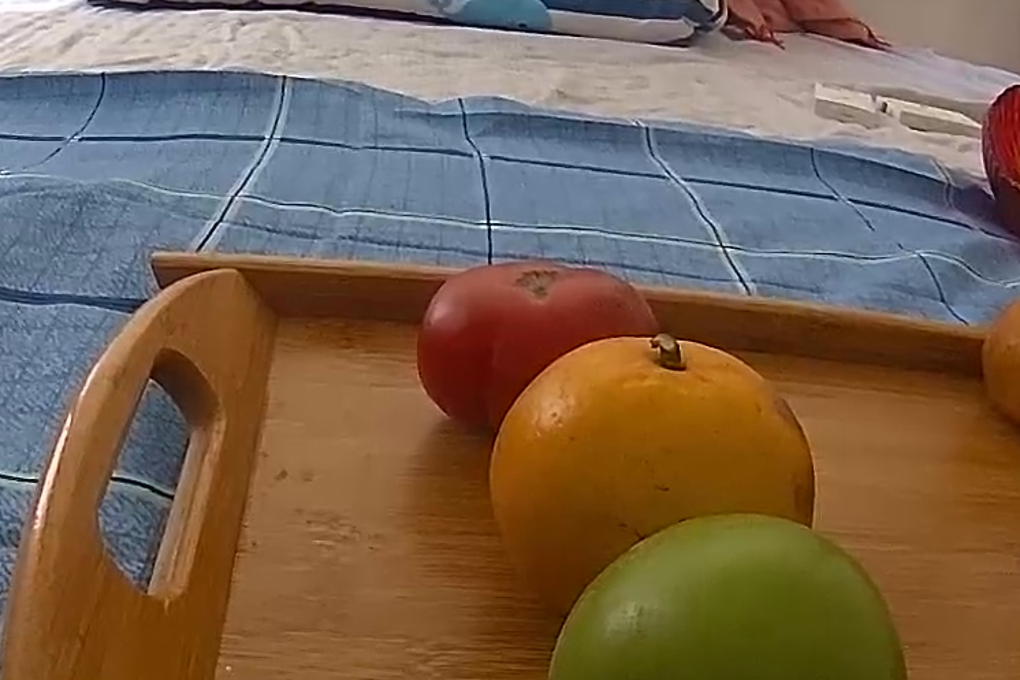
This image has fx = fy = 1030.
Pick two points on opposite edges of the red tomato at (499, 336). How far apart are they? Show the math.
True size ≈ 5.6 cm
Edge pixels: (423, 382), (606, 273)
Size in the image = sqrt((606 - 423)^2 + (382 - 273)^2) = 213 px
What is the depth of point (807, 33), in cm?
128.5
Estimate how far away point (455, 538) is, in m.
0.232
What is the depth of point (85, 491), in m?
0.188
